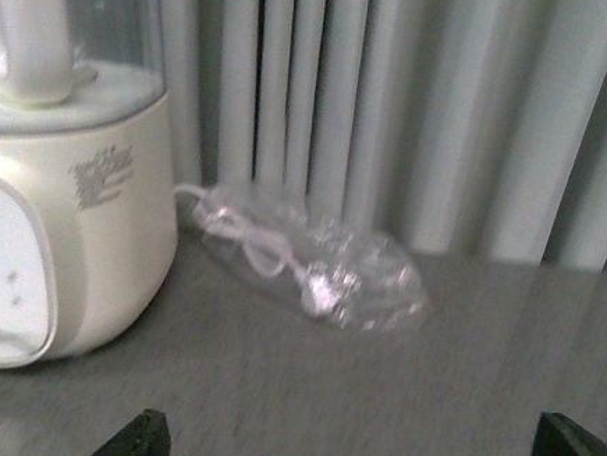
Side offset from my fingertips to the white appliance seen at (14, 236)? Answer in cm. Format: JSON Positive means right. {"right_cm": -16.5}
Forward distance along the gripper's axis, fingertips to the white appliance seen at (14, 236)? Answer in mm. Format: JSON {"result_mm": 207}
